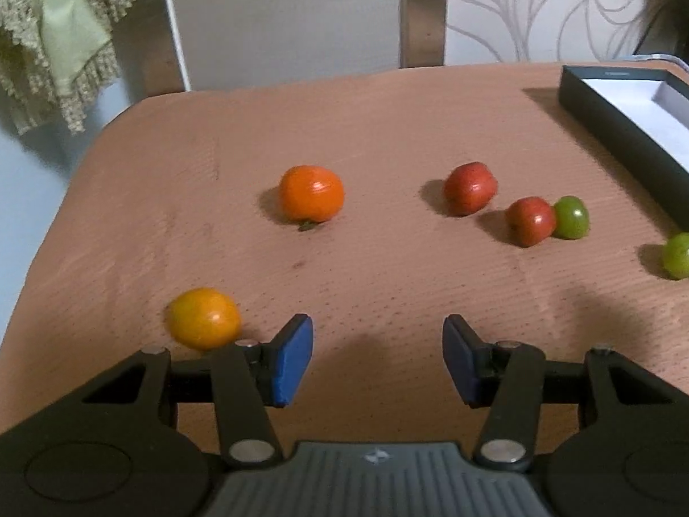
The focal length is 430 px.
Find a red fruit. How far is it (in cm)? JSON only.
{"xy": [469, 188], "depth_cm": 26.5}
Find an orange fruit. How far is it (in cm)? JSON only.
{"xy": [313, 194], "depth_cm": 25.7}
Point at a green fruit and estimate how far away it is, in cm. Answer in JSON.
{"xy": [572, 217], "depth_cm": 25.1}
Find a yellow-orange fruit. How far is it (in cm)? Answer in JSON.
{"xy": [203, 318], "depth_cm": 19.3}
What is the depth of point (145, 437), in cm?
5.9
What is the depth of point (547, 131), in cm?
36.7
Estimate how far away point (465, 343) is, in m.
0.12
